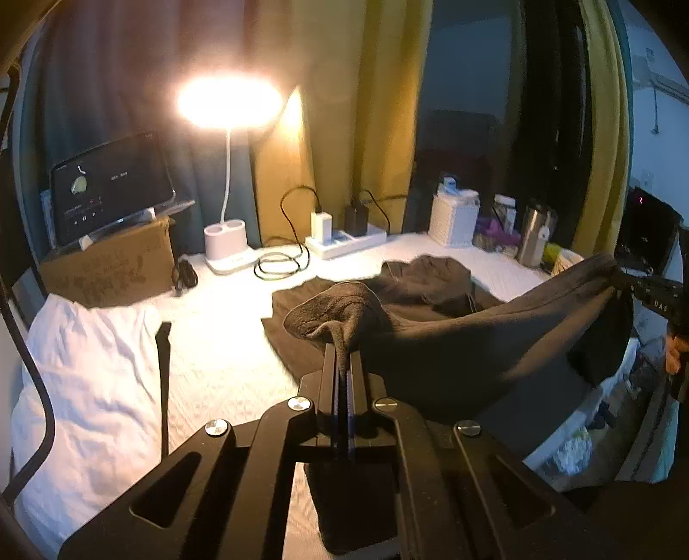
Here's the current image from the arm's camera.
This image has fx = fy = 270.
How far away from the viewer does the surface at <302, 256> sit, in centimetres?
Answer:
The camera is separated from the surface at <302, 256> by 55.3 cm.
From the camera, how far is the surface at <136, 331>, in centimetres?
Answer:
The range from the camera to the surface at <136, 331> is 27.9 cm.
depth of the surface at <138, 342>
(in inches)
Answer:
The surface at <138, 342> lies at roughly 10.5 in from the camera.
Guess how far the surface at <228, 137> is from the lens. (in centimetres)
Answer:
The surface at <228, 137> appears at a camera distance of 38.6 cm.
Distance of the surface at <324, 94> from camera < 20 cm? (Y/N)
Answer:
N
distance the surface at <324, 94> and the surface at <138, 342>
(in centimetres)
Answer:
The 3D distance between the surface at <324, 94> and the surface at <138, 342> comes to 51.7 cm.
